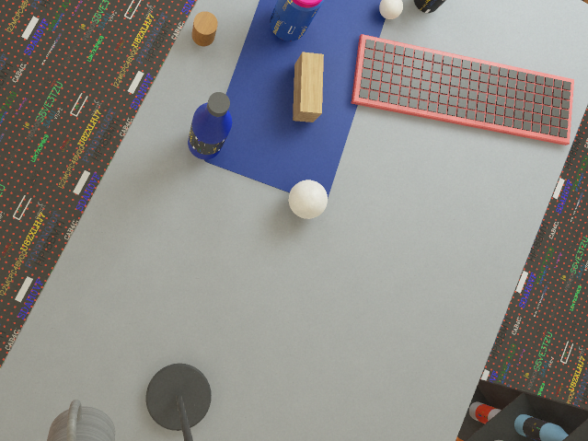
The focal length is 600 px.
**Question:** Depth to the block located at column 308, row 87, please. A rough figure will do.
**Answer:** 41 inches

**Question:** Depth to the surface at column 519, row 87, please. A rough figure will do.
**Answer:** 46 inches

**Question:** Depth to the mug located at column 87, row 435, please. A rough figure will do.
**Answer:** 26 inches

